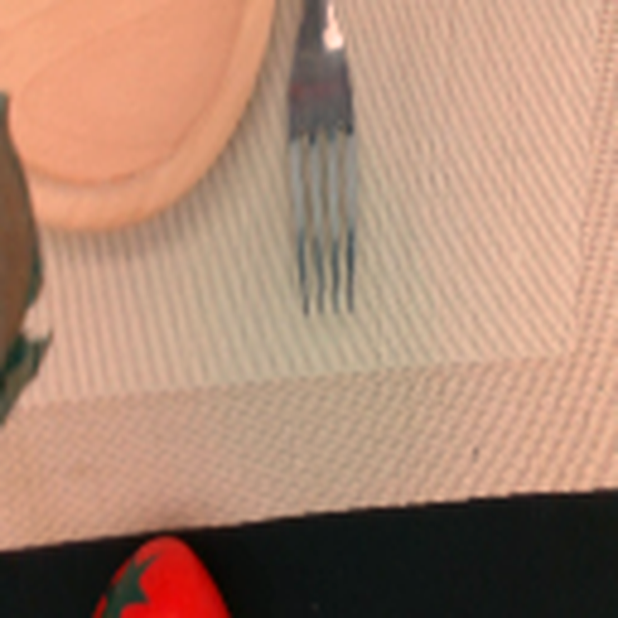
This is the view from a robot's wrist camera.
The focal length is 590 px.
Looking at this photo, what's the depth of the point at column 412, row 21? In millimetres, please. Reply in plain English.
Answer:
The depth is 193 mm.
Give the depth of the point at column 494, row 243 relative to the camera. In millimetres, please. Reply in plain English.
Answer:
It's about 204 mm away.
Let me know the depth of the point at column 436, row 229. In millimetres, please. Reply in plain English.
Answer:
Estimated at 204 mm.
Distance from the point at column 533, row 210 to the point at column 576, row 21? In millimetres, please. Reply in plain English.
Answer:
Around 46 mm, point to point.
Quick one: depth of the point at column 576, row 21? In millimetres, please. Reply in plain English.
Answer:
Roughly 191 mm from the viewpoint.
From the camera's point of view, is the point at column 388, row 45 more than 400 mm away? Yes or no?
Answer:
No
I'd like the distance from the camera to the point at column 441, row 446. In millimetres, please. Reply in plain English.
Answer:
Roughly 217 mm from the viewpoint.
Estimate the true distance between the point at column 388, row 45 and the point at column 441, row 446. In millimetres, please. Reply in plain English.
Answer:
Approximately 108 mm.
